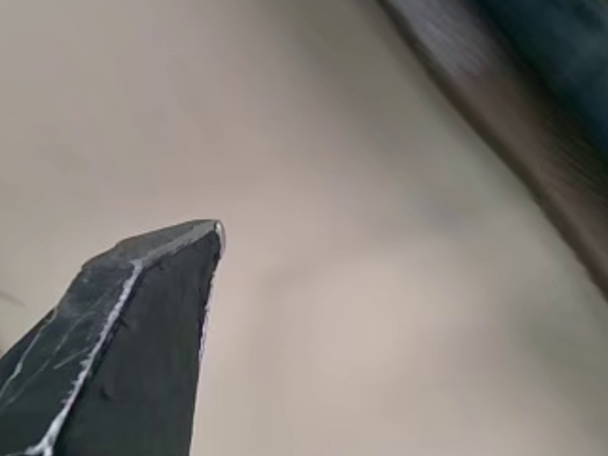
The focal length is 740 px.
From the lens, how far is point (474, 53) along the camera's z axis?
0.471 ft

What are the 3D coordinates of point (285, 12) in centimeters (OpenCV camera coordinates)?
(-0.4, -4.3, 14.9)

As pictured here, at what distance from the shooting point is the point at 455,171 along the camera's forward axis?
146 mm

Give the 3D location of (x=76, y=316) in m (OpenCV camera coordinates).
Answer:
(-0.021, 0.008, 0.073)

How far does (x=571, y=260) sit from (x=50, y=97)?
0.10m

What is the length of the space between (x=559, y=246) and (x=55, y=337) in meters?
0.10

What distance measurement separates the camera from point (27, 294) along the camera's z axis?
0.14 meters

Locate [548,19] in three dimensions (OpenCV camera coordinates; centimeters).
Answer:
(4.7, -4.1, 13.7)

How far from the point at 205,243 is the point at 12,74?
2.61 inches

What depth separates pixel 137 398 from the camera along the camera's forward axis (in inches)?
3.00

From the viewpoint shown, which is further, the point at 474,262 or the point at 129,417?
the point at 474,262

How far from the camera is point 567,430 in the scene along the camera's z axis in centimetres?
13.9

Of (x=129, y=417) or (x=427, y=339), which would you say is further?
(x=427, y=339)

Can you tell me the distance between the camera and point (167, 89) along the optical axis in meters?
0.14

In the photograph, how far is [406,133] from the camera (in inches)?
5.78

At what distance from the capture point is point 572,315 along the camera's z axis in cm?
14.3

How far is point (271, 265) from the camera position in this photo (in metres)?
0.14

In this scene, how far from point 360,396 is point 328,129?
5.0cm

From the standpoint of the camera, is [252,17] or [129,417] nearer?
[129,417]

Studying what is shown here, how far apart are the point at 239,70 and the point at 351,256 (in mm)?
42
